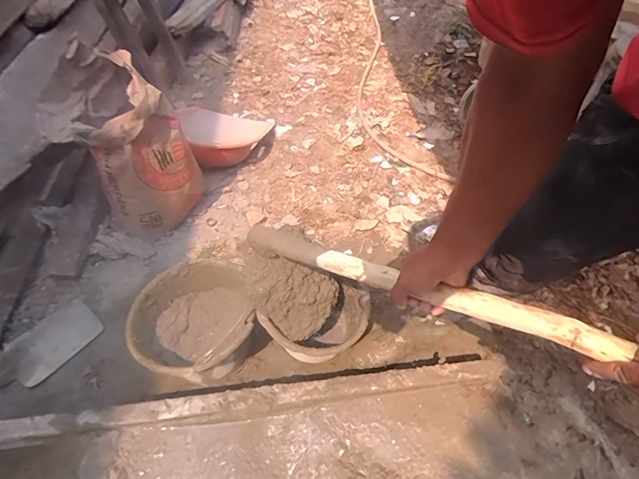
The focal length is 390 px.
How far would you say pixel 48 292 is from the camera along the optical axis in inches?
47.21

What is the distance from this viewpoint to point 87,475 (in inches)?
32.33

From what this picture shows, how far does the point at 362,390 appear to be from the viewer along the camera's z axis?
86.5 cm

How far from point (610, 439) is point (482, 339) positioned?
1.112ft

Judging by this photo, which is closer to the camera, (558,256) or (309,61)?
(558,256)

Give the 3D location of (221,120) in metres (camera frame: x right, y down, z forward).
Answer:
(-0.426, -0.520, 1.721)

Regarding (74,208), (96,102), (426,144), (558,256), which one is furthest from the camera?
(426,144)

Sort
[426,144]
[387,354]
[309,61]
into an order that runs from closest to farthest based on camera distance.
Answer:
[387,354]
[426,144]
[309,61]

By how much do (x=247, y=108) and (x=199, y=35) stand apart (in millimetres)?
631

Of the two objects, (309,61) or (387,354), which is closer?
(387,354)

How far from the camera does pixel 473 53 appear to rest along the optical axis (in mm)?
2033

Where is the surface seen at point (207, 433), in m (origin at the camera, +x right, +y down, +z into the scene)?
(-0.243, 0.421, 0.853)

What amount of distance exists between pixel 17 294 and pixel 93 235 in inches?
10.44

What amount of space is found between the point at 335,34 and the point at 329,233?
1.503 metres

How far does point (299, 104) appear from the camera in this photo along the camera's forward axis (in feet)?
6.035

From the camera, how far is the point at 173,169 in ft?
3.933

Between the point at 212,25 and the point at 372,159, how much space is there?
50.94 inches

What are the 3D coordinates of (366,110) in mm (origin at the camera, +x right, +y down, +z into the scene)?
(212, -584, 1789)

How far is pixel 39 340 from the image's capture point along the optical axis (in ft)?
3.599

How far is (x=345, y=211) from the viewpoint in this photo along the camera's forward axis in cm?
140.7

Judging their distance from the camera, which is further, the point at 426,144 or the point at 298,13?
the point at 298,13

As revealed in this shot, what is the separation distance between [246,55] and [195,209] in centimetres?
114.9

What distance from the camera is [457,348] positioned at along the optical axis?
1068 mm
